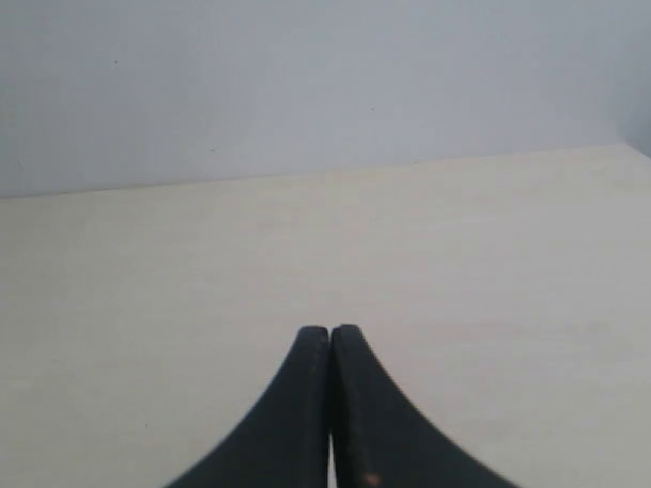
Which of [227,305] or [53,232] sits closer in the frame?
[227,305]

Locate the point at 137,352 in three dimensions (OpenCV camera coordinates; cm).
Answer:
(-14.2, 8.2, 40.4)

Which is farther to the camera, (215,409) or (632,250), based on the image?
(632,250)

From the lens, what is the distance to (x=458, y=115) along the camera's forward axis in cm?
66.5

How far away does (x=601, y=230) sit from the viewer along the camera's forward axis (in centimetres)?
51.1

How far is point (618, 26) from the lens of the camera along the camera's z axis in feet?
2.029

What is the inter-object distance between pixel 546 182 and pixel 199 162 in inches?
16.71

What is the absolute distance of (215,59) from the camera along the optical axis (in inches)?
24.03

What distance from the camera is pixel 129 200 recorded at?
24.76 inches

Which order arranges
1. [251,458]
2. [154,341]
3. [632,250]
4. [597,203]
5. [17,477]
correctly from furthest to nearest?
1. [597,203]
2. [632,250]
3. [154,341]
4. [17,477]
5. [251,458]

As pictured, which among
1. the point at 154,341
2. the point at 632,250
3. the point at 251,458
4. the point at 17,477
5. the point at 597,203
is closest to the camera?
the point at 251,458

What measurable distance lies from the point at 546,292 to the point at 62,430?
370 mm

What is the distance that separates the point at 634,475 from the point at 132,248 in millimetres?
451

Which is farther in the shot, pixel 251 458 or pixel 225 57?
pixel 225 57

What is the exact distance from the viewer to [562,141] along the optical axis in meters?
0.690

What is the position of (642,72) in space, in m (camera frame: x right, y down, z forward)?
(0.391, -0.213, 0.648)

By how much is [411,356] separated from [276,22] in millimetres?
412

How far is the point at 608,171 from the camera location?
0.620 m

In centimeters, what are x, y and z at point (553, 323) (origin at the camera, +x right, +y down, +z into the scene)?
(17.2, 5.9, 40.4)

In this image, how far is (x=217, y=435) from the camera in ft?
1.108

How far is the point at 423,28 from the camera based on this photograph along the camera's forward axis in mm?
606

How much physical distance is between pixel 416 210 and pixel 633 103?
1.117ft

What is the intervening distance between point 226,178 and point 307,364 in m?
0.613
